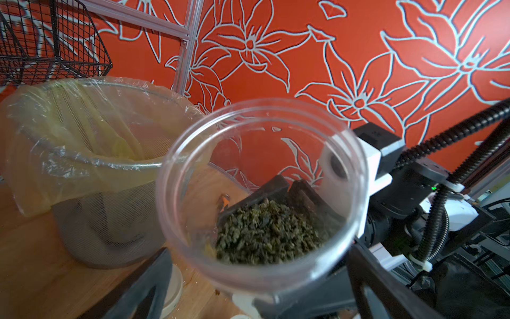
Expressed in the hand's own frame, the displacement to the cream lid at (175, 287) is 14.6 centimetres to the left, 25.1 centimetres down and 12.0 centimetres forward.
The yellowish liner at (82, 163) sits 23.7 centimetres from the gripper's fingertips.
